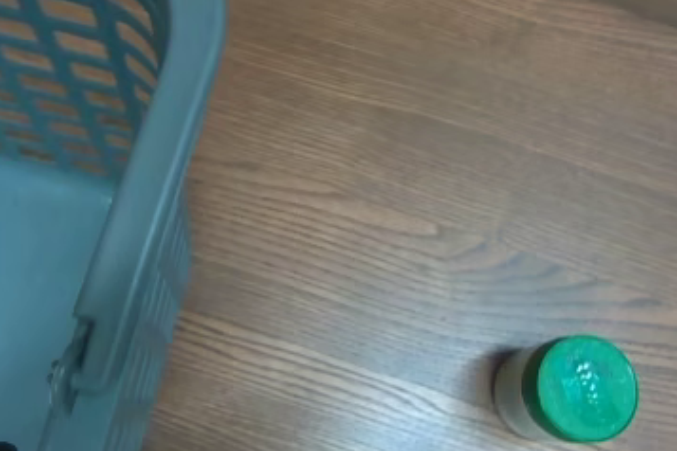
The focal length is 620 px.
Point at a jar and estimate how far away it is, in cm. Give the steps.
Pixel: (567, 391)
Edge pixels: (566, 338), (566, 440)
Size in pixels = 440 - 338 = 102 px
Actual size ~ 6.1 cm
Depth = focal length * actual size / size in pixels = 620 * 6.1 / 102 = 37.1 cm
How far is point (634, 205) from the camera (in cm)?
50.5
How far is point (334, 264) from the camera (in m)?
0.47
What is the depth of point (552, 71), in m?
0.53
